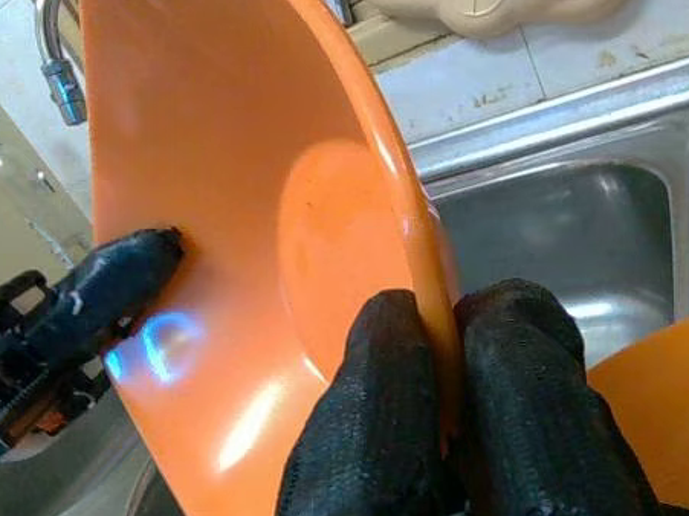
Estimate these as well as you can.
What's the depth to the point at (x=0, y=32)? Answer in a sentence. From where the picture was taken, the point at (x=0, y=32) is about 79.9 cm away.
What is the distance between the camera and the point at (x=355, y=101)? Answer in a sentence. The photo places the point at (x=355, y=101) at a depth of 8.7 cm.
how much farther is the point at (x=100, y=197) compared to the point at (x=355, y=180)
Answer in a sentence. In this image, the point at (x=100, y=197) is behind the point at (x=355, y=180) by roughly 6.5 cm.
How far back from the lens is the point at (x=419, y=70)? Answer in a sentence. In camera coordinates, the point at (x=419, y=70) has a depth of 59.6 cm.
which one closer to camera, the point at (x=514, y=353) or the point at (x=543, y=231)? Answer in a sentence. Of the point at (x=543, y=231) and the point at (x=514, y=353), the one nearer the lens is the point at (x=514, y=353).
